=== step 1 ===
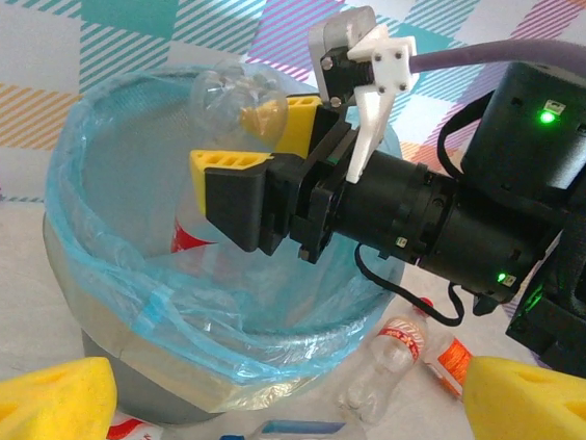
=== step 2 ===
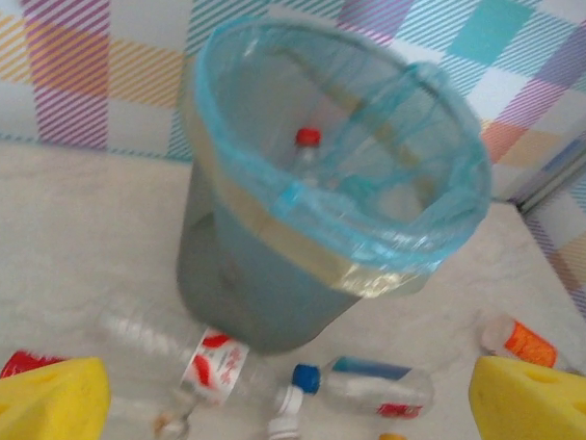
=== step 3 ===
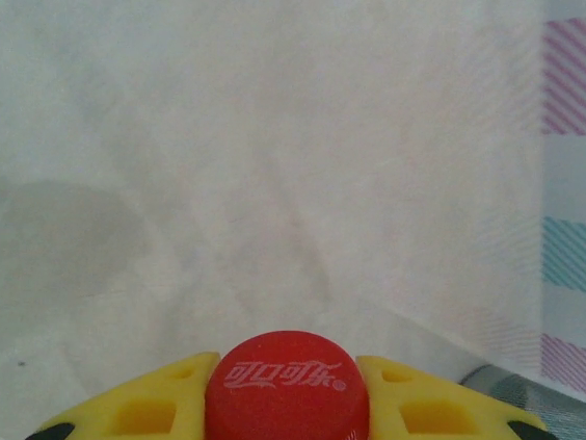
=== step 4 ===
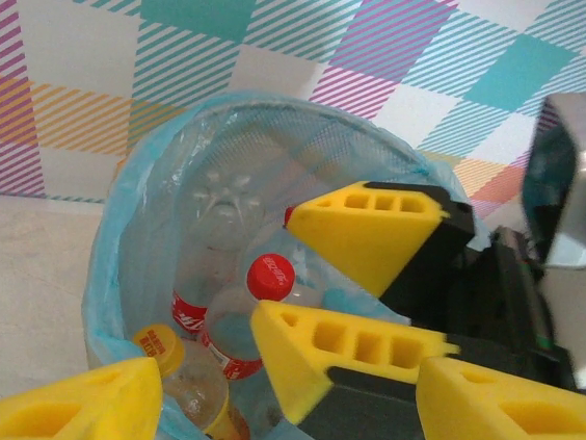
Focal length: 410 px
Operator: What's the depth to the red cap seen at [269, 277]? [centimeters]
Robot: It's roughly 26.1 cm from the lens.
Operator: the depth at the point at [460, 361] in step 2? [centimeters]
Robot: Roughly 57.6 cm.
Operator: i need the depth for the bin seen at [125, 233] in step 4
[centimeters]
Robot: Depth: 19.7 cm.
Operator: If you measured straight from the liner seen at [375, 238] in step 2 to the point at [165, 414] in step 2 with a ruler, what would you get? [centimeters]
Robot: Estimated: 29.7 cm.
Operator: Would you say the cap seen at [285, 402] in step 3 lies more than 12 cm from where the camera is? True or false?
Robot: False.
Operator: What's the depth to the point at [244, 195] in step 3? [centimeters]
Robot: 13.3 cm or so.
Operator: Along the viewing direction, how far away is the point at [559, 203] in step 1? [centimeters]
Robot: The camera is 19.0 cm from the point at [559, 203] in step 1.
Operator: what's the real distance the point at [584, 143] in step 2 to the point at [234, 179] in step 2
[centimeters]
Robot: I'd say 82.0 cm.
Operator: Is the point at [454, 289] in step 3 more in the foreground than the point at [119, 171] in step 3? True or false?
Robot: False.
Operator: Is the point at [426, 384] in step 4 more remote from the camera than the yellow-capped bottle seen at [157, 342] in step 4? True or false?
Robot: False.
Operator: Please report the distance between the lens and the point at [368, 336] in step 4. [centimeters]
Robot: 12.7 cm, roughly.
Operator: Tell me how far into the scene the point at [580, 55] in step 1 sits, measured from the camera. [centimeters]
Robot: 12.1 cm from the camera.
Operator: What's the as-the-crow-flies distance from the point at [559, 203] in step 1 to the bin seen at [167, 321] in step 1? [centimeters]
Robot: My estimate is 19.7 cm.
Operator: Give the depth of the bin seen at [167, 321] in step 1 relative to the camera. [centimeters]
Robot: Its depth is about 20.5 cm.
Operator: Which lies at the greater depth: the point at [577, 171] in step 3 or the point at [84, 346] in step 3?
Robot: It would be the point at [577, 171] in step 3.
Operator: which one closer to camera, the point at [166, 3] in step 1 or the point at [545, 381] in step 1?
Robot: The point at [545, 381] in step 1 is in front.
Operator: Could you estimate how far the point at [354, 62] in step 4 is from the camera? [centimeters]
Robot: Its depth is about 40.4 cm.
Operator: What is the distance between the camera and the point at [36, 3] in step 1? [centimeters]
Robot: It's roughly 37.1 cm from the lens.
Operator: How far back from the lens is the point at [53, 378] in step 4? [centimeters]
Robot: Around 38.9 cm.
